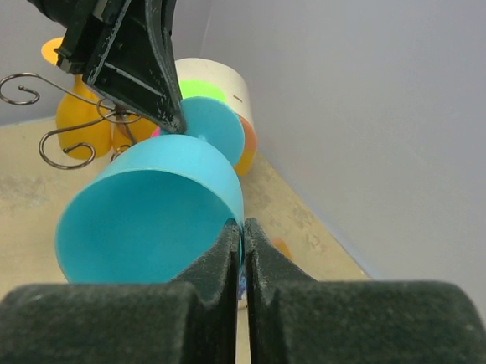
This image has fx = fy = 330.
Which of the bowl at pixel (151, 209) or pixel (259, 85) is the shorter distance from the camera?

That's the bowl at pixel (151, 209).

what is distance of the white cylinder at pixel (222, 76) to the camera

67.1 centimetres, roughly.

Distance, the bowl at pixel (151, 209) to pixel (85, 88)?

That's roughly 38.8 centimetres.

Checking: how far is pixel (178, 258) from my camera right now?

Estimated at 16.7 centimetres.

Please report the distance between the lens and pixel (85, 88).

Close to 47.4 centimetres.

